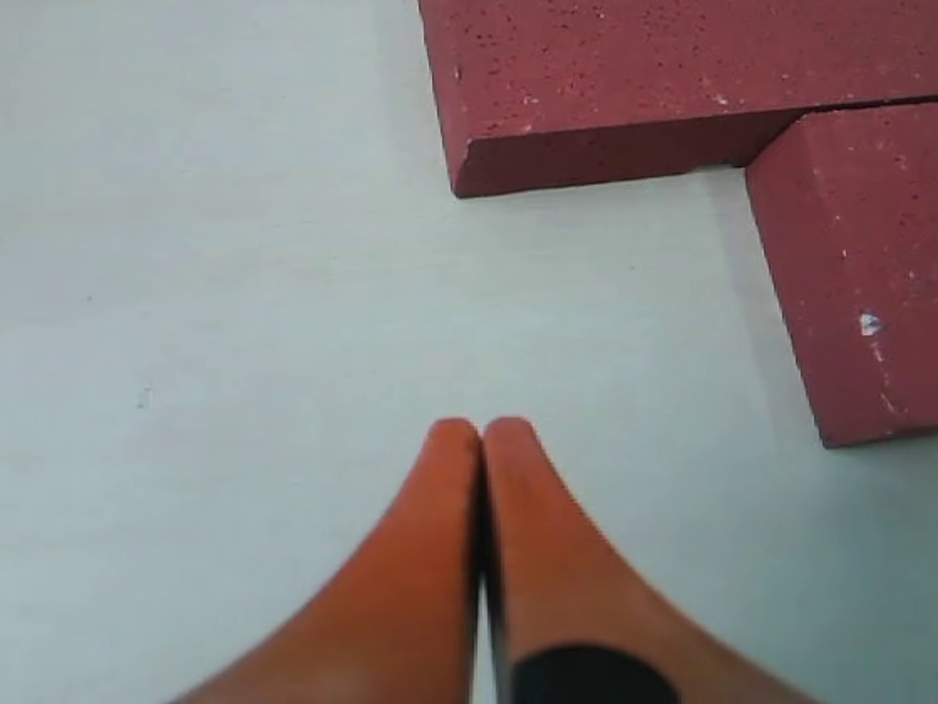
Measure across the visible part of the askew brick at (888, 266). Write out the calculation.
Physical span: about 12.0 cm
Edge pixels: (875, 110), (903, 432)
Span in pixels = sqrt((903 - 875)^2 + (432 - 110)^2) = 323 px
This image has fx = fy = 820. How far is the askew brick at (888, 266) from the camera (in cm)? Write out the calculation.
Depth = focal length * physical span / span in pixels = 820 * 12.0 / 323 = 30.5 cm
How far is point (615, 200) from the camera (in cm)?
34.3
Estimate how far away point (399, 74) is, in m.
0.349
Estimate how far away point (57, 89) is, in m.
0.323
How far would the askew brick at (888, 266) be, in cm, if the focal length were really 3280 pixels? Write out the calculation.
Depth = focal length * physical span / span in pixels = 3280 * 12.0 / 323 = 121.9 cm
